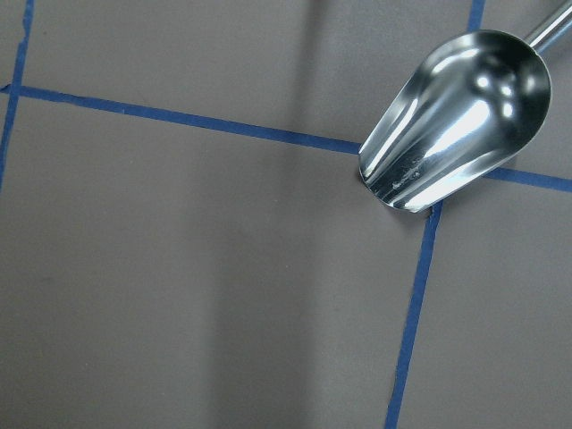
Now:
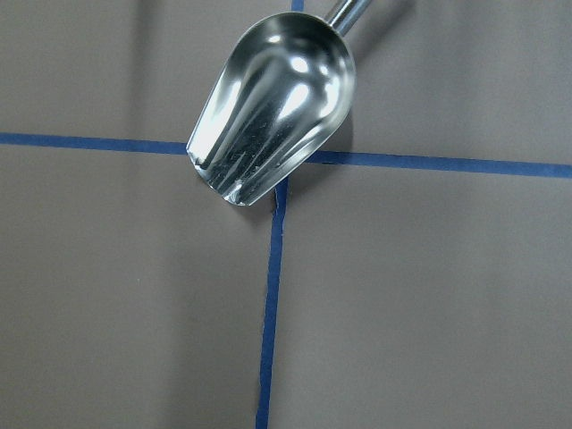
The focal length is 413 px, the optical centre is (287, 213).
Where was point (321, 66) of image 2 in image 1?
[504, 86]
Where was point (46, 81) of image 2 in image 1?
[211, 63]
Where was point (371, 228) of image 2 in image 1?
[523, 245]
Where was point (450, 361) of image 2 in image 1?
out of view
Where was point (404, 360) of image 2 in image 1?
[538, 373]
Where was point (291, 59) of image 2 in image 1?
[477, 77]
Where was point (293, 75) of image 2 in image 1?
[475, 93]
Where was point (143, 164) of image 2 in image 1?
[302, 157]
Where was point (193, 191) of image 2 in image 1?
[349, 189]
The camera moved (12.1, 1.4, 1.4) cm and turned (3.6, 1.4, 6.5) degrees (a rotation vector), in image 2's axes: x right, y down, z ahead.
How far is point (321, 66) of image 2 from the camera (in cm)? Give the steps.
Match in image 1: (504, 86)
Lens distortion: small
Corrected for the turn = (504, 86) rotated by (-3.6, -1.4, -6.5) degrees = (474, 93)
Parallax in x = 474 - 321 = 153 px
Pixels from centre = 474 - 287 = 187 px
Depth = (focal length · move right - pixels from centre · move ahead) / parallax = (413 · 12.1 - 187 · 1.4) / 153 = (4997.3 - 261.8) / 153 = 4735.5 / 153 = 31.0 cm
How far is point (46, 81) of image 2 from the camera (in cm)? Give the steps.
Match in image 1: (211, 63)
Lens distortion: small
Corrected for the turn = (211, 63) rotated by (-3.6, -1.4, -6.5) degrees = (187, 101)
Parallax in x = 187 - 46 = 141 px
Pixels from centre = 187 - 287 = -100 px
Depth = (focal length · move right - pixels from centre · move ahead) / parallax = (413 · 12.1 - (-100) · 1.4) / 141 = (4997.3 - (-140)) / 141 = 5137.3 / 141 = 36.4 cm
